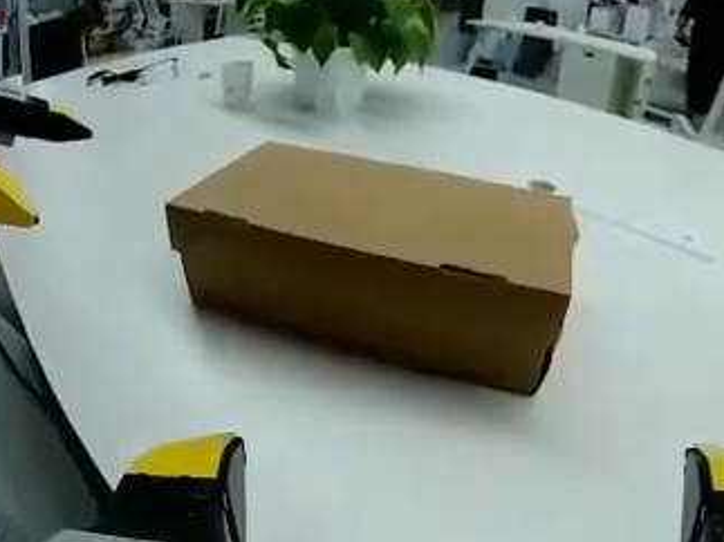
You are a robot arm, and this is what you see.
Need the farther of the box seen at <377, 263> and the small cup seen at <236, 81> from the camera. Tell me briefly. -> The small cup is more distant.
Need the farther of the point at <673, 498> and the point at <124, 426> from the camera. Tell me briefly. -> The point at <124, 426> is more distant.
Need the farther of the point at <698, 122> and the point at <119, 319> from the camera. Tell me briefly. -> The point at <698, 122> is more distant.
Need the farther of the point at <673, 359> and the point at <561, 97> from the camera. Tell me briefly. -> The point at <561, 97> is more distant.
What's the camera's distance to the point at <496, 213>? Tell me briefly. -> That's 342 mm.
